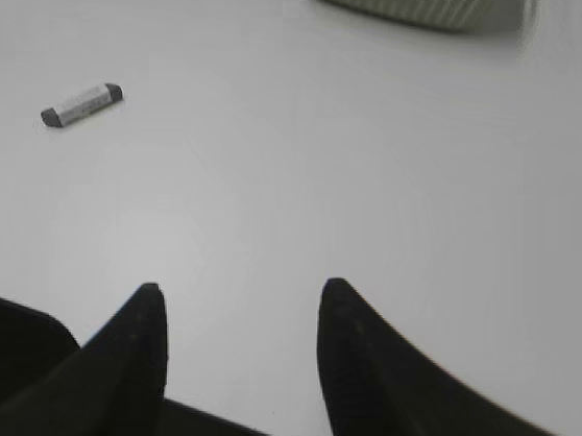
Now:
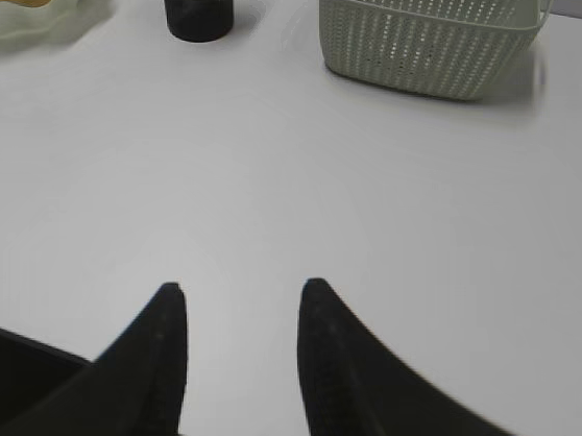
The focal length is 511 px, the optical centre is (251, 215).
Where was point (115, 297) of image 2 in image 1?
[76, 246]
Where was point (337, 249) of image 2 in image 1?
[312, 194]
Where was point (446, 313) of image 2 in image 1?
[421, 261]
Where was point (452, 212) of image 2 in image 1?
[432, 154]
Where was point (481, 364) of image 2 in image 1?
[452, 313]
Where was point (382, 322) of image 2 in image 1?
[355, 271]
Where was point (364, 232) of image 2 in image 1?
[340, 175]
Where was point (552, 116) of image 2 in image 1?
[541, 49]
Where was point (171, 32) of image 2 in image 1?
out of view
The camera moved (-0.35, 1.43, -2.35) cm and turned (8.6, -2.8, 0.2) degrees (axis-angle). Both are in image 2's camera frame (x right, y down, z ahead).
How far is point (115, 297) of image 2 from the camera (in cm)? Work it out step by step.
Match in image 1: (76, 246)
Lens distortion: small
With the camera's turn undone = (76, 246) rotated by (-8.6, 2.8, -0.2) degrees = (100, 324)
Disparity in y = 324 - 297 = 27 px
Pixels from centre = 324 - 215 = 109 px
Depth = (focal length * move down - pixels from centre * move ahead) / disparity = (511 * 1.43 - 109 * (-2.35)) / 27 = (730.73 - (-256.15)) / 27 = 986.88 / 27 = 36.6 cm
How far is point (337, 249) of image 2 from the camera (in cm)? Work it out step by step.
Match in image 1: (312, 194)
Lens distortion: small
With the camera's turn undone = (312, 194) rotated by (-8.6, 2.8, -0.2) degrees = (338, 271)
Disparity in y = 271 - 249 = 22 px
Pixels from centre = 271 - 215 = 56 px
Depth = (focal length * move down - pixels from centre * move ahead) / disparity = (511 * 1.43 - 56 * (-2.35)) / 22 = (730.73 - (-131.6)) / 22 = 862.33 / 22 = 39.2 cm
